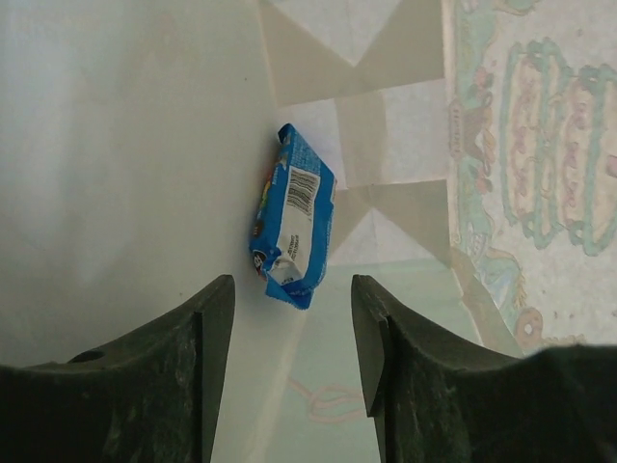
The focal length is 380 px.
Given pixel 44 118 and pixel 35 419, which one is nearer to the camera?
pixel 35 419

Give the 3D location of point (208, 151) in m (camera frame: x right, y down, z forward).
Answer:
(-0.053, -0.042, 0.196)

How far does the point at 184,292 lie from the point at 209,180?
0.197 feet

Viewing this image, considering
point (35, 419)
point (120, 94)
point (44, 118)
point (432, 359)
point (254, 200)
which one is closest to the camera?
point (35, 419)

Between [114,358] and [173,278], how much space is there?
9.2cm

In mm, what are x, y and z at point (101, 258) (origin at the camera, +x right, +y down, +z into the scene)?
(-71, 8, 128)

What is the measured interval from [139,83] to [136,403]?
13.3cm

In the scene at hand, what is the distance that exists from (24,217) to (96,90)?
0.054 metres

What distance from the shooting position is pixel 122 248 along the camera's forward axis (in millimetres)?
136

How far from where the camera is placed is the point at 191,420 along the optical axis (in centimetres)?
9.1

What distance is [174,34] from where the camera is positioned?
0.178m

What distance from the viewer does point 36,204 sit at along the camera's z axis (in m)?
0.108

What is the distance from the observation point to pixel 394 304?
0.107m

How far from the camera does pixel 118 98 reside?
14.1 centimetres

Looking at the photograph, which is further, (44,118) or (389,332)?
(44,118)

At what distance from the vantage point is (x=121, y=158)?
14.0 centimetres

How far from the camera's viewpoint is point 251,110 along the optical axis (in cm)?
24.9

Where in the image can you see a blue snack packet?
(294, 217)
